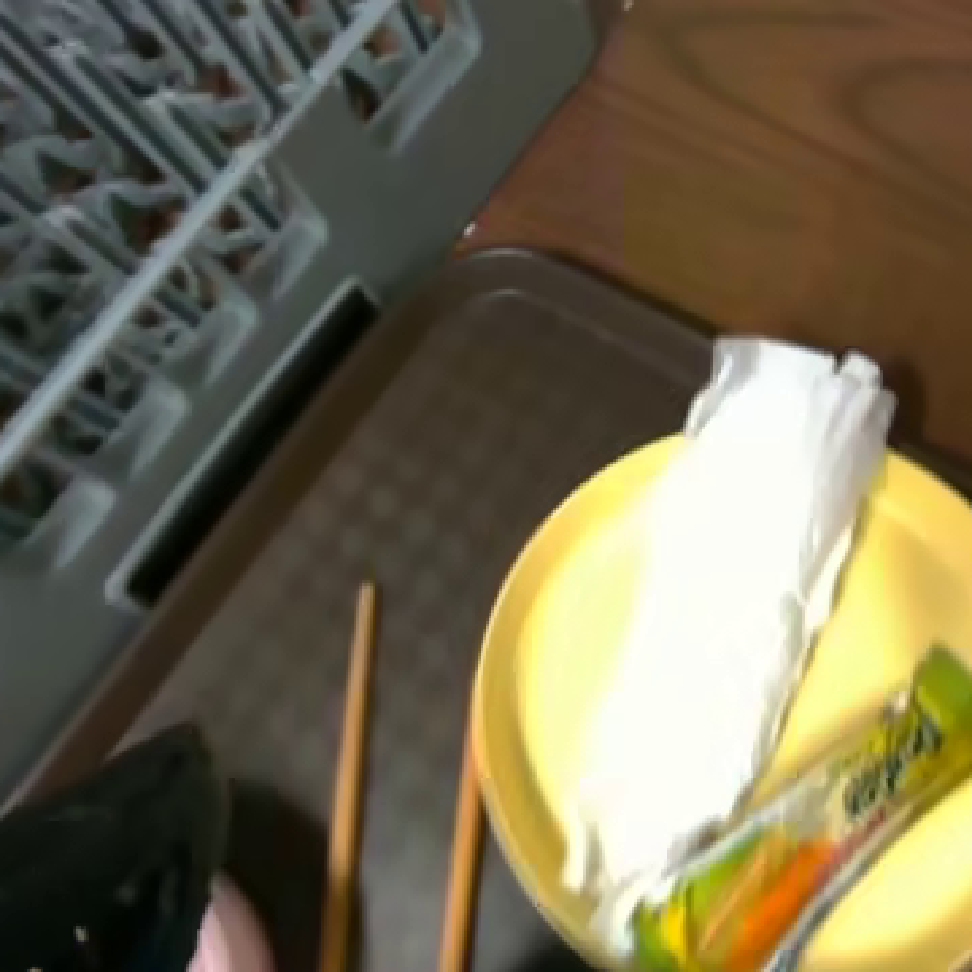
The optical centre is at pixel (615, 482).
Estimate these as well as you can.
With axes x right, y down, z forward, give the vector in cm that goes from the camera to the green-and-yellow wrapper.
3.5, 12.3, 25.2
